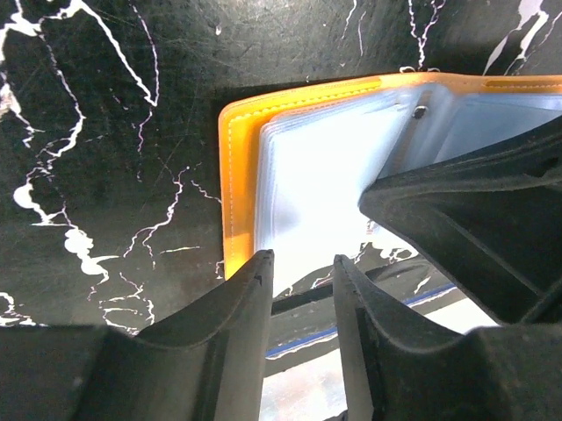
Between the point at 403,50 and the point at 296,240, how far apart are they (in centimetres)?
9.1

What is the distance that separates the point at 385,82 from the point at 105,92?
87mm

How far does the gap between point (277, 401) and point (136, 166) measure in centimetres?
39.8

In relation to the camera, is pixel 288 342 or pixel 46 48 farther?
pixel 288 342

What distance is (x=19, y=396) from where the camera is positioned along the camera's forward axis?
3.1 cm

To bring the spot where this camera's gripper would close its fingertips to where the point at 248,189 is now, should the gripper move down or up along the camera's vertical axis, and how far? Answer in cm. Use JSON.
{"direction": "up", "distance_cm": 2.7}

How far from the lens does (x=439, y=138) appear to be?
154 mm

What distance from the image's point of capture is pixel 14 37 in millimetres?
84

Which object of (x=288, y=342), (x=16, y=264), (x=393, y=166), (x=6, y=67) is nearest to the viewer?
(x=6, y=67)

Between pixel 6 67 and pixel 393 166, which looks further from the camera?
pixel 393 166

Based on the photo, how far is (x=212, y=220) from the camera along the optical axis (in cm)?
15.4

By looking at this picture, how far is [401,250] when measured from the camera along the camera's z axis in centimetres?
25.2

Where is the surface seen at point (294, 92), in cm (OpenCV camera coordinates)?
(0.4, -3.7, 11.9)

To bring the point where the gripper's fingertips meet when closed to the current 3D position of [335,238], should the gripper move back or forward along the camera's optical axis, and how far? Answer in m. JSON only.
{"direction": "forward", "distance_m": 0.041}

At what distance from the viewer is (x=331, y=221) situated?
0.176 metres

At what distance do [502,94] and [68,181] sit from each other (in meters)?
0.159

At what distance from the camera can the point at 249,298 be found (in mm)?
96

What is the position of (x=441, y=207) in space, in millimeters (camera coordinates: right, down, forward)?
(62, -1, 142)

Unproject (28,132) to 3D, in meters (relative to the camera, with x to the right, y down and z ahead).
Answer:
(-0.064, -0.020, 0.100)

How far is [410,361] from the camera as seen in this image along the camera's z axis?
0.043 meters

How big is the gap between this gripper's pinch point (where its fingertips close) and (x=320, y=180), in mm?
32

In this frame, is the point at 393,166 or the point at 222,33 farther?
the point at 393,166

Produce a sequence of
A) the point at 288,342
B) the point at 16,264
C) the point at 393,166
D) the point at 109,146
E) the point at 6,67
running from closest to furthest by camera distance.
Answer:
the point at 6,67 < the point at 109,146 < the point at 16,264 < the point at 393,166 < the point at 288,342

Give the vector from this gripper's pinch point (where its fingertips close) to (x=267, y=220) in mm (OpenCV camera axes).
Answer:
(-13, -15, 5)

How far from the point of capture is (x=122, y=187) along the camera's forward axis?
0.125 meters

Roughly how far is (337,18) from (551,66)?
0.118 meters

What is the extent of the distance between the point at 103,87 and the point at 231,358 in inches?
2.92
